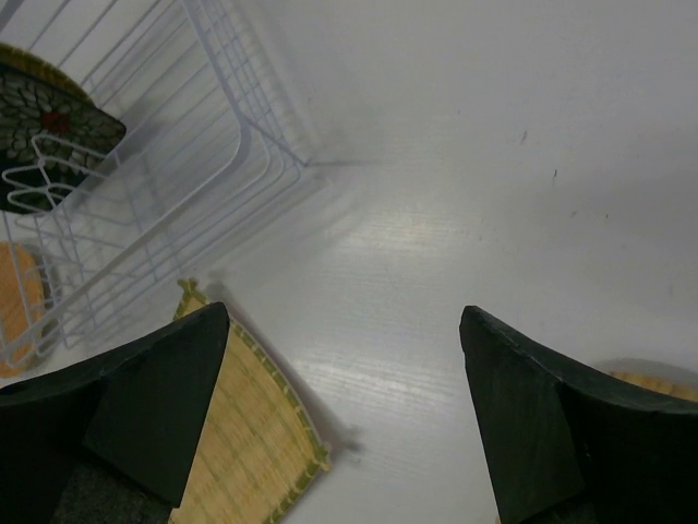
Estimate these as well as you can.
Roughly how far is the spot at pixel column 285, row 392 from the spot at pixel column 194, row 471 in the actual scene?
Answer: approx. 14.7 cm
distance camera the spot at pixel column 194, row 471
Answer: approx. 42.2 cm
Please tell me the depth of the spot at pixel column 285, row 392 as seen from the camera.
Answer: approx. 37.1 cm
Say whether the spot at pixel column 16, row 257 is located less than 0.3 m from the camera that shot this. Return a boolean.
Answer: false
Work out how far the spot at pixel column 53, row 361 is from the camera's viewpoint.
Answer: approx. 53.9 cm
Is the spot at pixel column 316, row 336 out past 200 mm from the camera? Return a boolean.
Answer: true
